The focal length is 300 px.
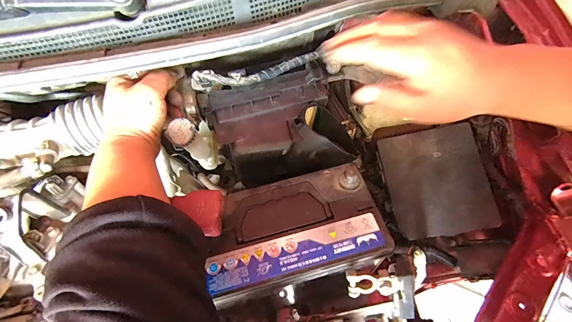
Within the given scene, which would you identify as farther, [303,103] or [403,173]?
[403,173]

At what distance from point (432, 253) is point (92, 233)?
0.465 meters

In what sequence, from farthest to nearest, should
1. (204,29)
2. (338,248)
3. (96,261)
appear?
(204,29) → (338,248) → (96,261)

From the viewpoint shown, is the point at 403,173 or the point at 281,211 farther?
the point at 403,173

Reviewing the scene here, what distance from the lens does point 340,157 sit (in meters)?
0.443

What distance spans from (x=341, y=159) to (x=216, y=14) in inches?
10.43

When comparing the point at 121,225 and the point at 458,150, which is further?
the point at 458,150

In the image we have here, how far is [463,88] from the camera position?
27.4 cm

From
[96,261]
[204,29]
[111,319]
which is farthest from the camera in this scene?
[204,29]

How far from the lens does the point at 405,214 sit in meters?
0.460

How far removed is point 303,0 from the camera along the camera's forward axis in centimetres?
42.7

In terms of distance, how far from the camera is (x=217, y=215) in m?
0.327

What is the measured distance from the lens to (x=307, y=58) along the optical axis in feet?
1.433

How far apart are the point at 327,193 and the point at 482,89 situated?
195mm

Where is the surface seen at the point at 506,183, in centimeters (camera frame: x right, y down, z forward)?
(34.1, 3.5, 46.1)

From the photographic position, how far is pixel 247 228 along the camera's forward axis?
35.5cm

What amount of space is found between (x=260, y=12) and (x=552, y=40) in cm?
40.5

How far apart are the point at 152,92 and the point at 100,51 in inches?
4.30

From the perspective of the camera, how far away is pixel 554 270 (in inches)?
14.11

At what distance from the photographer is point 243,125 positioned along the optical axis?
40.5 cm

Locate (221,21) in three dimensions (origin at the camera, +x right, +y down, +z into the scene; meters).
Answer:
(-0.087, -0.189, 0.403)

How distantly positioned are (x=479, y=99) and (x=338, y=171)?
0.172m

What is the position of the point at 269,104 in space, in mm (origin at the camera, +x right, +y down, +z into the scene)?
(-23, -79, 413)
